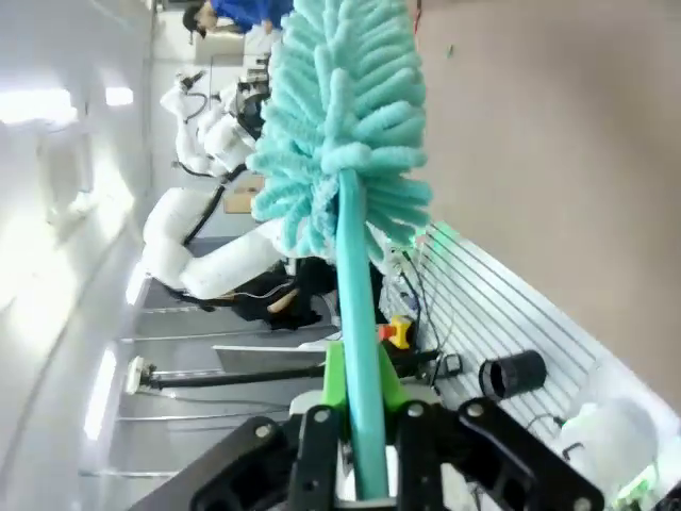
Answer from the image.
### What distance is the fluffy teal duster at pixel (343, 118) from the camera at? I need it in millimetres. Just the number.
149

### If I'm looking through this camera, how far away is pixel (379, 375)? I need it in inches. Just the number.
4.6

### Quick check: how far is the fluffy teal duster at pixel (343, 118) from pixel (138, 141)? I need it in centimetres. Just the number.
574.3

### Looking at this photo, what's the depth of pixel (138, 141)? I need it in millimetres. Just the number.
4778

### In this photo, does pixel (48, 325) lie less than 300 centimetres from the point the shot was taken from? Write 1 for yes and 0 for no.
1

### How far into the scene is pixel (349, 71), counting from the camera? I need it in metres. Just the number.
0.159

